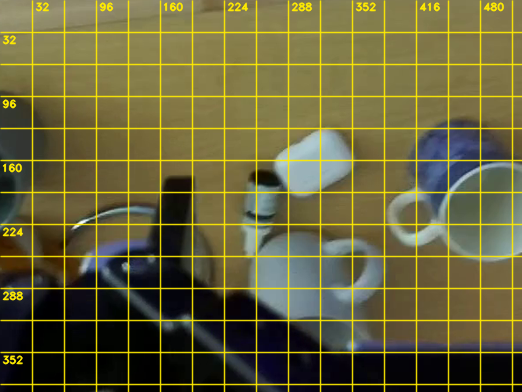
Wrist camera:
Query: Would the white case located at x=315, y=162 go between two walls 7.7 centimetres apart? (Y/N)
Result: Y
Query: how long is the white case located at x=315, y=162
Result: Looks like 6.2 centimetres.
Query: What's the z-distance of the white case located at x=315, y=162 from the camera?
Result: It's 51.7 centimetres away.
